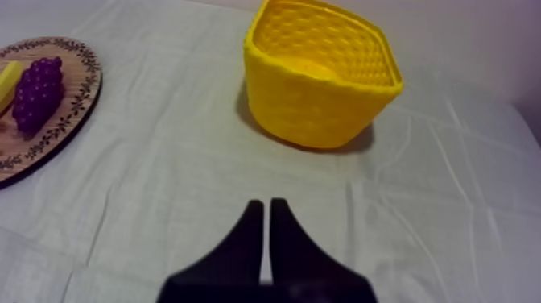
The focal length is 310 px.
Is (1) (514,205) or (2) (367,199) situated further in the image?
(1) (514,205)

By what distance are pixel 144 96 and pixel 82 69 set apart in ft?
0.362

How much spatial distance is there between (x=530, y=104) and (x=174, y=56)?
2.992 ft

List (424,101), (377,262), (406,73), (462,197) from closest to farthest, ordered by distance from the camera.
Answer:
(377,262) < (462,197) < (424,101) < (406,73)

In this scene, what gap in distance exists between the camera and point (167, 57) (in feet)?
1.413

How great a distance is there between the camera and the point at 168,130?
34.0cm

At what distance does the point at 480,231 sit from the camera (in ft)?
1.144

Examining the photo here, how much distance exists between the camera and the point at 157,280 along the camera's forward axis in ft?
0.758

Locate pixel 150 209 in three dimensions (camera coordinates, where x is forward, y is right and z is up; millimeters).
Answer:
(272, -121, -54)

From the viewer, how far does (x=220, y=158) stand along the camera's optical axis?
0.332m

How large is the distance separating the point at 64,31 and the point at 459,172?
69.8 centimetres

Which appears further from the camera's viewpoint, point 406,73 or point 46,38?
point 406,73

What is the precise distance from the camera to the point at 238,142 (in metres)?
0.353

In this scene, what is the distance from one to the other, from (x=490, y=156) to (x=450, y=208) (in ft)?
0.657

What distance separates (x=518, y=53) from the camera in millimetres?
596

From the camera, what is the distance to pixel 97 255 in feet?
0.749

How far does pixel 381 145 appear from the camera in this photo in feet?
1.343

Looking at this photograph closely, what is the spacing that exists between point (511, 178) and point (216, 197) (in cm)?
50.1

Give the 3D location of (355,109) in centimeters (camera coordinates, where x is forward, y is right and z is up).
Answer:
(31.4, 7.8, 4.5)

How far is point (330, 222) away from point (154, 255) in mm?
173

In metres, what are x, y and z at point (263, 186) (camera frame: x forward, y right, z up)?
(0.321, -0.016, -0.035)

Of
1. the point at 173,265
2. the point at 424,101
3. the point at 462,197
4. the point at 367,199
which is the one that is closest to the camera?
the point at 173,265
